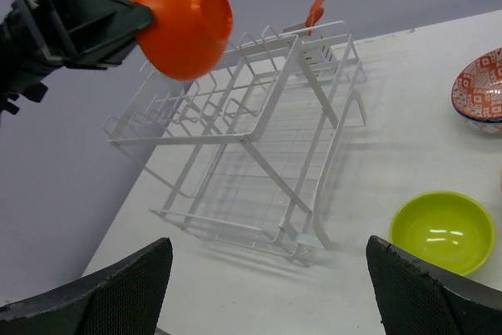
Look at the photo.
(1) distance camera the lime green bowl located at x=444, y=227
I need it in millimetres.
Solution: 406mm
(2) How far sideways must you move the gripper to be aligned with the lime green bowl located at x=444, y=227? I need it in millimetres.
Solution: 215mm right
